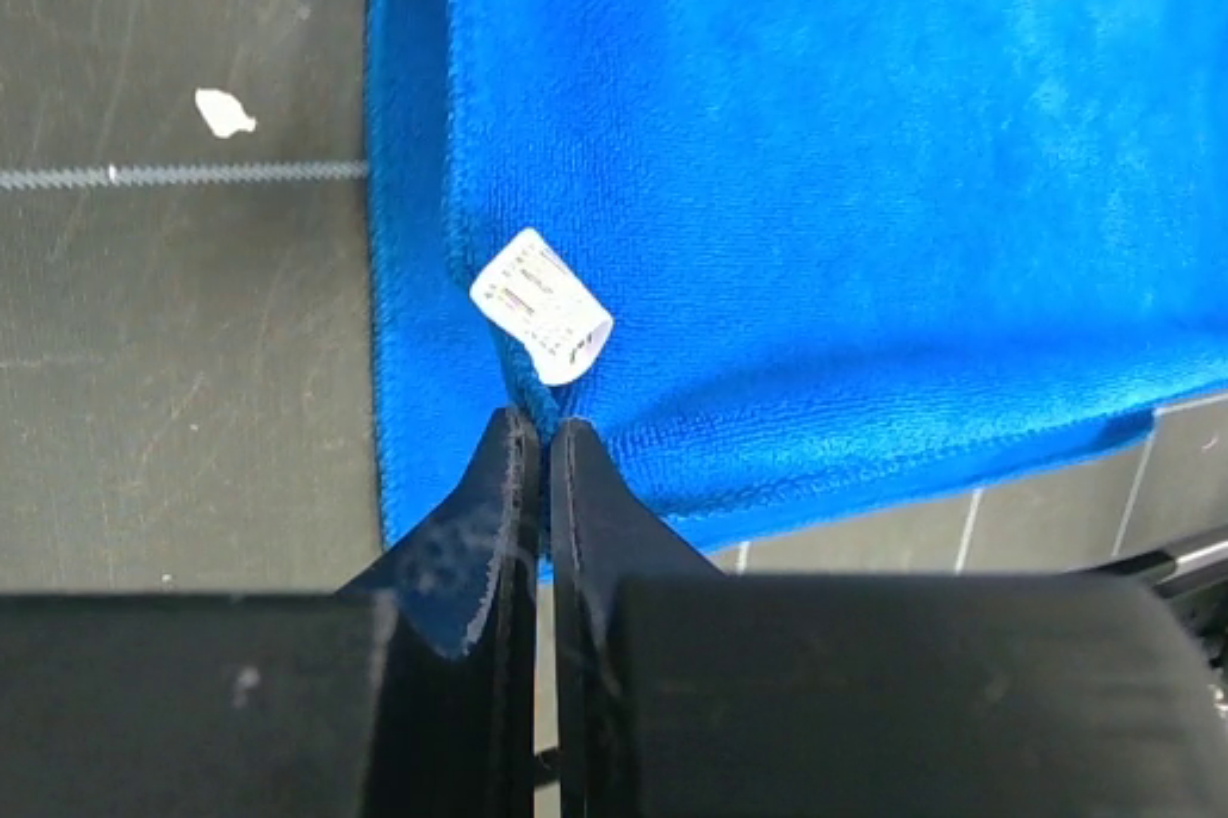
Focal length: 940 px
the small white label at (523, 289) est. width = 0.5 inches
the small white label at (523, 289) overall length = 0.9 inches
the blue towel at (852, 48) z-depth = 9.3 inches
